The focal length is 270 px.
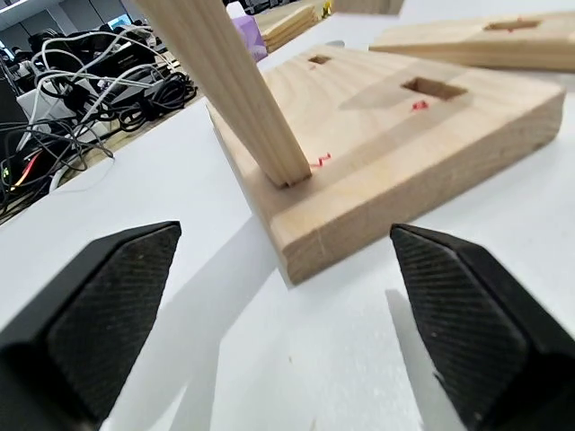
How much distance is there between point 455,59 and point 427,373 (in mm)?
222

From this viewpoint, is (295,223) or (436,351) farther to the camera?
(295,223)

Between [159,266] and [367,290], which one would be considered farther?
[367,290]

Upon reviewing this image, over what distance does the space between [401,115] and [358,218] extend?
0.073 m

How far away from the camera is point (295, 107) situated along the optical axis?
0.689 ft

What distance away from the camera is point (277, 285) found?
13.4cm

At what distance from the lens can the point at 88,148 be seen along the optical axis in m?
0.459

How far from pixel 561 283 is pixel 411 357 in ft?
0.190

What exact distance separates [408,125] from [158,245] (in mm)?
130

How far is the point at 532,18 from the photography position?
17.8 centimetres

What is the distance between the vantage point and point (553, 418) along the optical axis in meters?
0.045

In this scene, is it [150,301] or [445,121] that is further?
[445,121]

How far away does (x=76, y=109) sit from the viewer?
19.33 inches

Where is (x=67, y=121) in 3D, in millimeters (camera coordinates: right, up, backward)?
(-399, 187, -494)

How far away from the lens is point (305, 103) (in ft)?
0.685

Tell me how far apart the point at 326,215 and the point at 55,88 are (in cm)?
59.8

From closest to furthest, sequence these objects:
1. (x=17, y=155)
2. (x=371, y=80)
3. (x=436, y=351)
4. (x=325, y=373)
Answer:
1. (x=436, y=351)
2. (x=325, y=373)
3. (x=371, y=80)
4. (x=17, y=155)

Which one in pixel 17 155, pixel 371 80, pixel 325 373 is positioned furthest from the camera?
pixel 17 155

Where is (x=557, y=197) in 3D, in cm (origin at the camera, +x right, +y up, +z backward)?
(11.4, 1.1, -11.4)

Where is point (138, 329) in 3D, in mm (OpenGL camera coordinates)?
(-40, -29, -74)

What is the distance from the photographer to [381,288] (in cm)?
11.4

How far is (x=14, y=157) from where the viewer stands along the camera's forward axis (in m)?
0.400

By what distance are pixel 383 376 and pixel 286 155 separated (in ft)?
0.314
